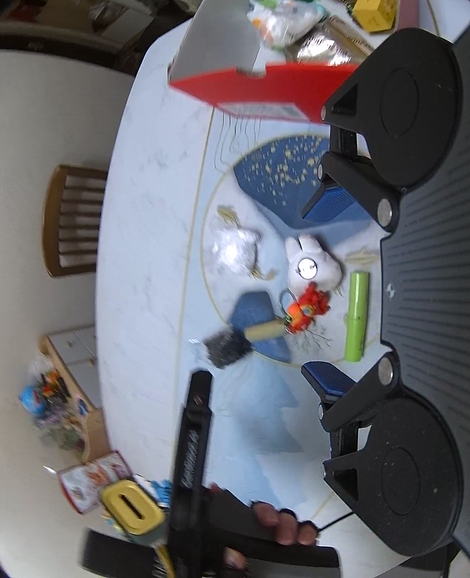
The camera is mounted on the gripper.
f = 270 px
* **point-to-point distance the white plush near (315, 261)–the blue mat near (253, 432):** 9.5 inches
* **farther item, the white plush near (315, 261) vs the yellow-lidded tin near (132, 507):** the yellow-lidded tin
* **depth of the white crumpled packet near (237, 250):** 11.4 inches
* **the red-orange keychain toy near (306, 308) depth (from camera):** 9.4 inches
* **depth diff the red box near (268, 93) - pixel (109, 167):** -34.3 inches
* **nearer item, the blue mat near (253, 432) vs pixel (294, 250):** pixel (294, 250)
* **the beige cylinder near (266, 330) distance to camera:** 10.8 inches
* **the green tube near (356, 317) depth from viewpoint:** 8.7 inches
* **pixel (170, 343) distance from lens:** 16.2 inches
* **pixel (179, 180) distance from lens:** 14.2 inches
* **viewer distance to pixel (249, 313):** 12.3 inches
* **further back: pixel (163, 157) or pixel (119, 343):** pixel (119, 343)
